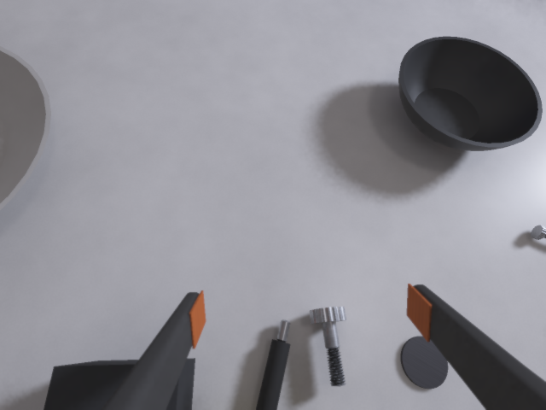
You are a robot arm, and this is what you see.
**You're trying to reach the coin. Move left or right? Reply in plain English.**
right

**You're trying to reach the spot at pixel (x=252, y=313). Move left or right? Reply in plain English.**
left

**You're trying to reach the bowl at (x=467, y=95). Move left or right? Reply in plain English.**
right

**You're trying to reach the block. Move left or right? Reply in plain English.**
left

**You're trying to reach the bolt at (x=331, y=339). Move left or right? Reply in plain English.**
right

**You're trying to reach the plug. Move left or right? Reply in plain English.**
left

